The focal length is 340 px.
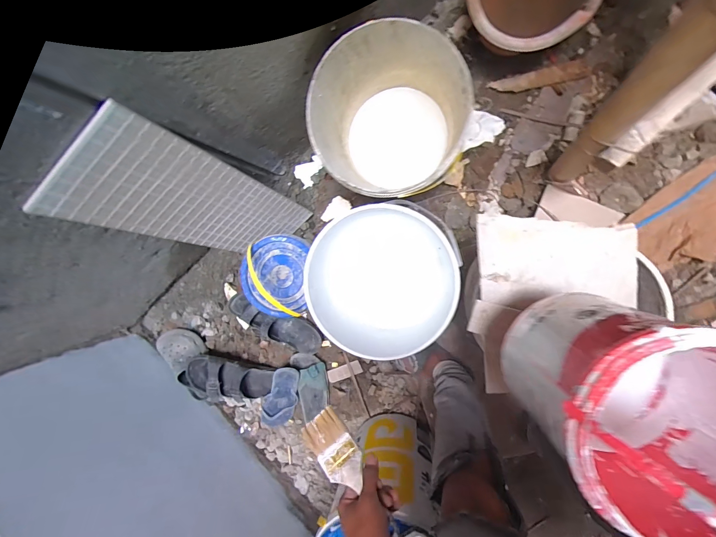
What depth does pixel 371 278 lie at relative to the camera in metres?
0.73

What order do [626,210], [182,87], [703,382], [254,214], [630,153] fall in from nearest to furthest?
[703,382] → [182,87] → [630,153] → [254,214] → [626,210]

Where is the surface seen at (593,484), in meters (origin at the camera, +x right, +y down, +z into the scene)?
(0.195, 0.179, 0.280)

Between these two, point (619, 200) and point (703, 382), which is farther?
point (619, 200)

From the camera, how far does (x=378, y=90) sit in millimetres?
876

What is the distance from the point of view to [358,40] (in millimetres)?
638

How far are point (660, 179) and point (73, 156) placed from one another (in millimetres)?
1201

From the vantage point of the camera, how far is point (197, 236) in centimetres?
70.6

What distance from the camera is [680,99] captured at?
21.25 inches

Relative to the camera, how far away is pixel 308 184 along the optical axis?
3.215 feet

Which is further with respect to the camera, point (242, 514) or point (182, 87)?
point (242, 514)

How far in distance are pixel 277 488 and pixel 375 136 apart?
105.8 cm

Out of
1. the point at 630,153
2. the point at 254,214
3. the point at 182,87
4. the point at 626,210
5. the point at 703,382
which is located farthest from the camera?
the point at 626,210

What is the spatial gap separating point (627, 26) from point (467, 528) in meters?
1.18

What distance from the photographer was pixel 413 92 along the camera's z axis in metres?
0.88

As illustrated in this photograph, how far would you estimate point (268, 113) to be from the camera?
0.69 meters

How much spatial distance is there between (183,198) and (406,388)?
78.3 centimetres

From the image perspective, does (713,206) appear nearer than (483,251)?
No

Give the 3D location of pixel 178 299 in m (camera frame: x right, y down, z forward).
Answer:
(-0.549, 0.094, 1.032)

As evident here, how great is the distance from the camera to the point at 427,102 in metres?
0.89

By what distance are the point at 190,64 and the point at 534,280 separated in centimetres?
62.2

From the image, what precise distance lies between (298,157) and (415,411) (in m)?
0.82

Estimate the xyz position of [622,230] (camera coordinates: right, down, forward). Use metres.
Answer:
(0.424, -0.062, 0.540)
